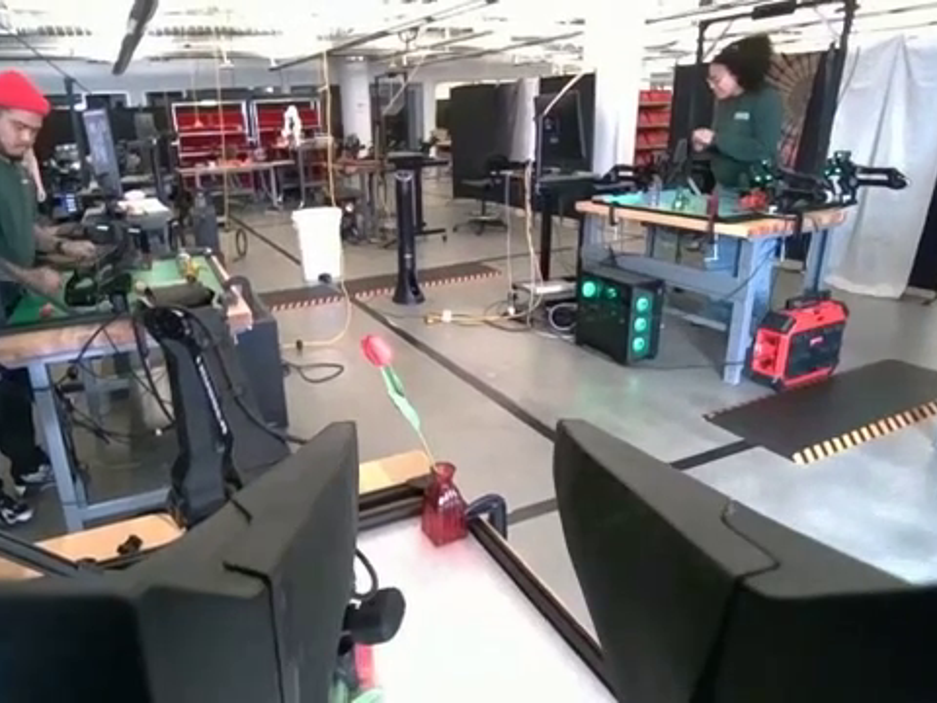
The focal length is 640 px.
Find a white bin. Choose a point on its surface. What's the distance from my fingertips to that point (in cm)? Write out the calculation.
Where the fingertips would meet: at (449, 457), depth: about 10.9 cm
White bin: at (319, 221), depth: about 528.1 cm
Ahead = object depth - fingertip depth = 528.1 - 10.9 = 517.2 cm
Right of the fingertips: about -58.0 cm
Down from the fingertips: about -107.7 cm
Distance = sqrt(ahead^2 + right^2 + down^2) = sqrt(517.2^2 + (-58.0)^2 + (-107.7)^2) = 531.5 cm
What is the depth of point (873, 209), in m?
4.446
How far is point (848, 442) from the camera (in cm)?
270.2
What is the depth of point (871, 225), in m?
4.477
